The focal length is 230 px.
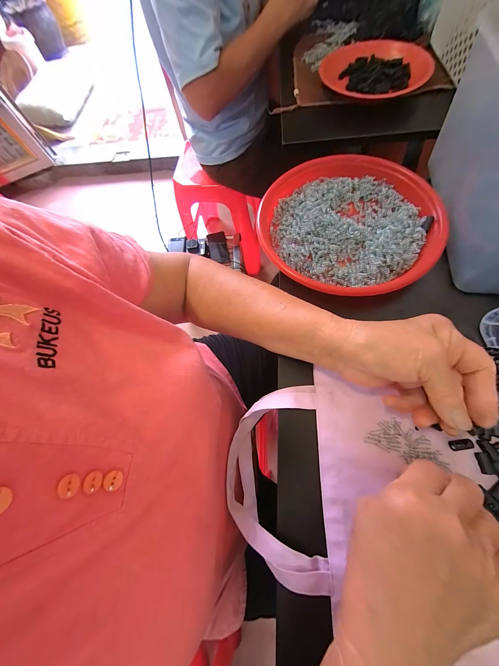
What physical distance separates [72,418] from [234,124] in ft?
2.79

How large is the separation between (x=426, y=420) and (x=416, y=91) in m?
0.59

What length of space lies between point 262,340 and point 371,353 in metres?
0.11

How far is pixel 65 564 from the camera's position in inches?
4.97

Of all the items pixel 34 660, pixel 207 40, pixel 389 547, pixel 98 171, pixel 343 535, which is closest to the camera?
pixel 34 660

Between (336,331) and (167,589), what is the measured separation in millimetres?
222

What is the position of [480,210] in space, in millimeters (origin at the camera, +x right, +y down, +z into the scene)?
(325, -173, 325)

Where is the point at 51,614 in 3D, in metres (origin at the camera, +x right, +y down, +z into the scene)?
(-0.100, 0.143, 0.117)

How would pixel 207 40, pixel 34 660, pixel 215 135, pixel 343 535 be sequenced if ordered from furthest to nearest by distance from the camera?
pixel 215 135 → pixel 207 40 → pixel 343 535 → pixel 34 660

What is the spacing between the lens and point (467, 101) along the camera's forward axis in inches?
11.72

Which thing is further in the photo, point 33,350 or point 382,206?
point 382,206

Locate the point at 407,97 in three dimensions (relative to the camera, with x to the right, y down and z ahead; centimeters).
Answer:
(29.6, -44.0, 43.2)

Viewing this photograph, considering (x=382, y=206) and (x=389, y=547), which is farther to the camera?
(x=382, y=206)

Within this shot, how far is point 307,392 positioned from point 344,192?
30.6cm

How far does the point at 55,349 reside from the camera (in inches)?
5.94

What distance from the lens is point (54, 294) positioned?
0.15 metres

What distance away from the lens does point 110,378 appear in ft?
0.56

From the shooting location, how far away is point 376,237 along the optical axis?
308 millimetres

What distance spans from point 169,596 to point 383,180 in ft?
1.70

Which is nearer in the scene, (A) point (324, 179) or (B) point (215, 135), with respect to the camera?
(A) point (324, 179)

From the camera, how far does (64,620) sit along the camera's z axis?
0.392 ft

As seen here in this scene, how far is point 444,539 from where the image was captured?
0.14m

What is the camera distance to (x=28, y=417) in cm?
13.0
